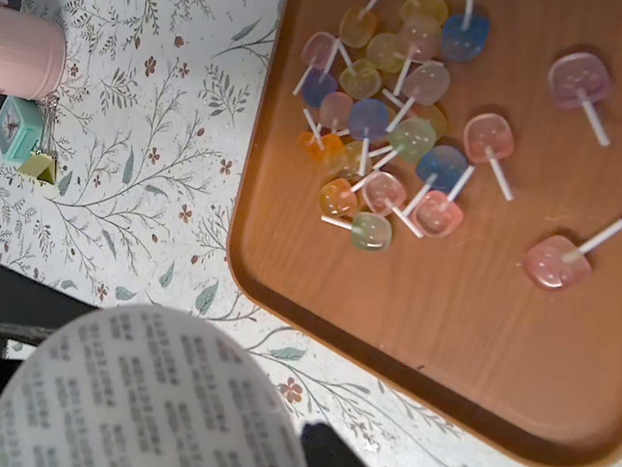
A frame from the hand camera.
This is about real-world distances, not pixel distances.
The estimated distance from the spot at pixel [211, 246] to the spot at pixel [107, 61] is 22.0 centimeters.
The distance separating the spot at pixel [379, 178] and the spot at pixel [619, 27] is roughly 12.1 centimeters.
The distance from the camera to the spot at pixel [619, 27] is 27.3 centimeters.
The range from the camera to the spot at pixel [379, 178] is 32.8 centimeters.
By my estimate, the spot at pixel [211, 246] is 40.2 centimeters from the camera.
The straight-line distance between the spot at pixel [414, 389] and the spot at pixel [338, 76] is 17.3 centimeters.
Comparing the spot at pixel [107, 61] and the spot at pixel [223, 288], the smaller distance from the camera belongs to the spot at pixel [223, 288].
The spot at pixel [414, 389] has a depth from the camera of 32.0 centimeters.
